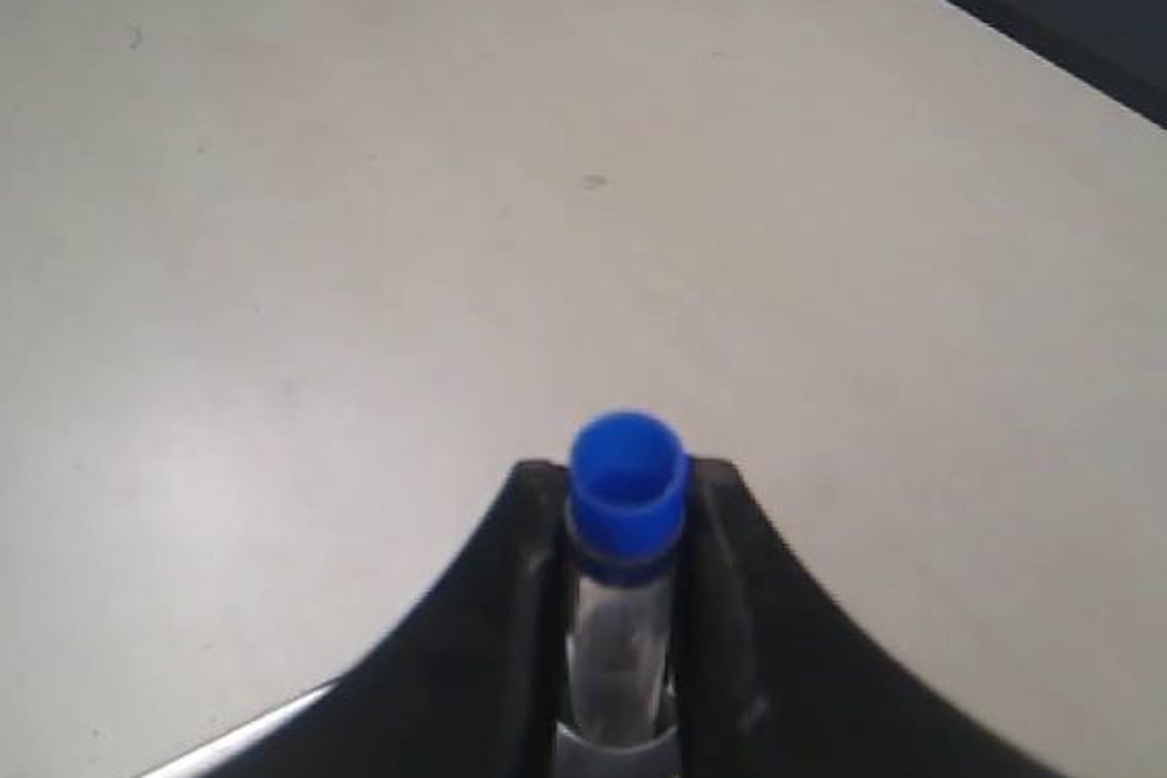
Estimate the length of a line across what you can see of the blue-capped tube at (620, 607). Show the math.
Real span ≈ 4.4 cm
Endpoints: (611, 746), (633, 412)
Span in the image = sqrt((633 - 611)^2 + (746 - 412)^2) = 335 px
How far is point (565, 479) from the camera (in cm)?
11.0
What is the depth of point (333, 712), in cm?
6.9
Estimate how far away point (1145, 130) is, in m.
0.385
